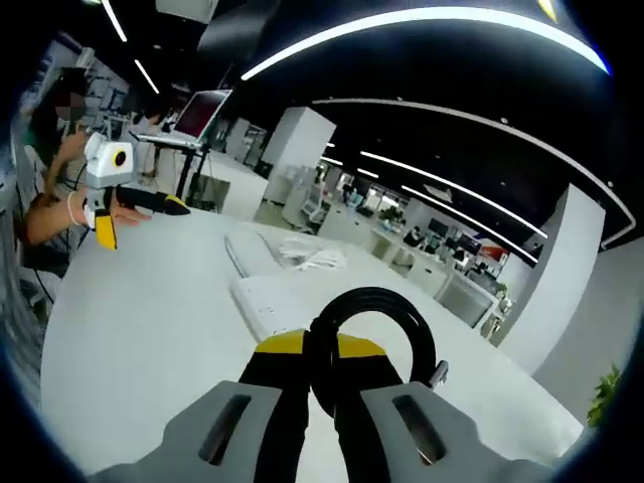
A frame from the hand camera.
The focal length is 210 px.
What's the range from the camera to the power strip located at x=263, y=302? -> The camera is 0.32 metres from the power strip located at x=263, y=302.
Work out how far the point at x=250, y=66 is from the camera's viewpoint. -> It's 3.19 metres away.
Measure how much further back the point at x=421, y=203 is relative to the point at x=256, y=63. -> Estimated 2.26 metres.
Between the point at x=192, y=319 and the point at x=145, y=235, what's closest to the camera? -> Looks like the point at x=192, y=319.
